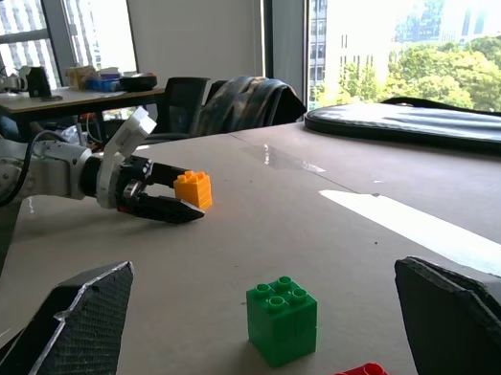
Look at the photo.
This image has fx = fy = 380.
<question>Work out how far the green cube is from the camera's viewpoint. No need to be exact.</question>
<answer>approximately 214 mm</answer>
<question>Quick check: the green cube wider than 20 mm? (Y/N)</question>
<answer>Y</answer>
